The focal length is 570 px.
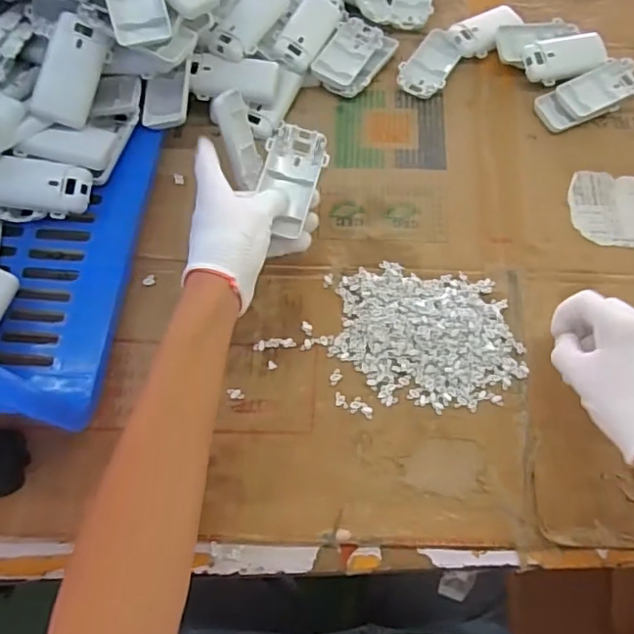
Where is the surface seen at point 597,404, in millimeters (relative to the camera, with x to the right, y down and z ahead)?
(198, 62, 394)

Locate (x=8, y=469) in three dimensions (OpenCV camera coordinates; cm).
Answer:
(-23.9, 11.7, 48.0)

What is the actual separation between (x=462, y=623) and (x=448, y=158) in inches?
17.48

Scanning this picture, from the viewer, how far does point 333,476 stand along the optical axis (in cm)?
47.3

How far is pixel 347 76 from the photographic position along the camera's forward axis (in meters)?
0.574

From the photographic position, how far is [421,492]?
463mm

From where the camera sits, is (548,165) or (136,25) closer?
(136,25)

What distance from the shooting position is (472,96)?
58.3 centimetres

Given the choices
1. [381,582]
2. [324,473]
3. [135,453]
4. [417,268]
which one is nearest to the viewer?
[135,453]

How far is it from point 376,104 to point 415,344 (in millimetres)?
267

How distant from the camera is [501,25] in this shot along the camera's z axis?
57.6 centimetres

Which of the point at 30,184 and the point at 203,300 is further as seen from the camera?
the point at 30,184

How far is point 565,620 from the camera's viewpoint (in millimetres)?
798

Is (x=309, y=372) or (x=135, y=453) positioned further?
(x=309, y=372)

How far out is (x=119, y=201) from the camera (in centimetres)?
53.3

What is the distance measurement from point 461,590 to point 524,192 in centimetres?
36.5

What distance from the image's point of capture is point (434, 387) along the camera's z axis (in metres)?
0.485

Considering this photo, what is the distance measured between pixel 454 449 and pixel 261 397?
0.167m

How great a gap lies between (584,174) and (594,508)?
31.4 cm

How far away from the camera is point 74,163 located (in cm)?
51.2

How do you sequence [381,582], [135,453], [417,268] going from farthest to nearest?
[381,582], [417,268], [135,453]

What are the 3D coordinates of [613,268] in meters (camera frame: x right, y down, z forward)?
(0.277, -0.045, 0.512)

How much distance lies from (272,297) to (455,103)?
0.929 ft
